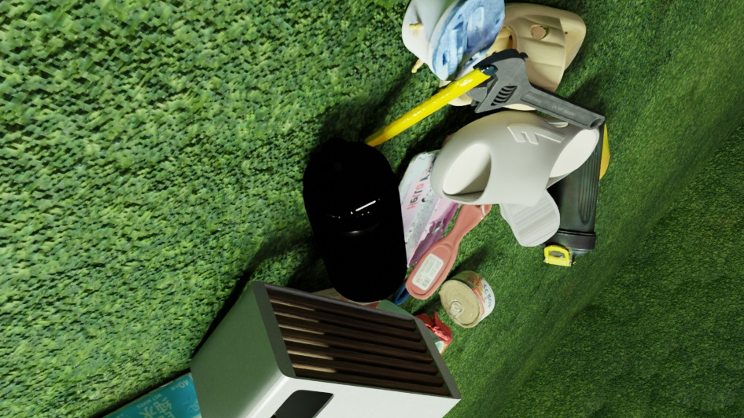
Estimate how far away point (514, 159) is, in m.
0.797
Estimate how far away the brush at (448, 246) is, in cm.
90.3
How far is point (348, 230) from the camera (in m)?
0.644
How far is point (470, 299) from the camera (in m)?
1.157
